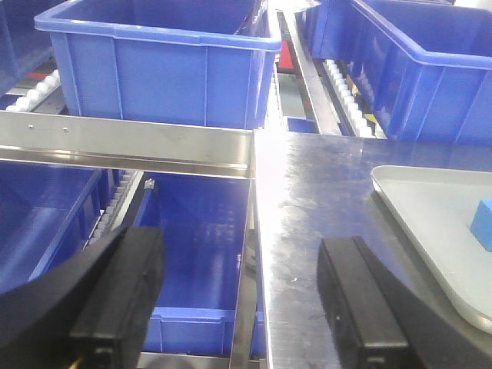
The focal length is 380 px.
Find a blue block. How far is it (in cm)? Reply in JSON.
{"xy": [480, 228], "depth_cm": 36.4}
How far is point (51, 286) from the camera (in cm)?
8.3
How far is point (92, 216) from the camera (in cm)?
115.2
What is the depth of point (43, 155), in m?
0.661
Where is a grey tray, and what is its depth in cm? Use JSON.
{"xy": [433, 203], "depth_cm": 43.1}
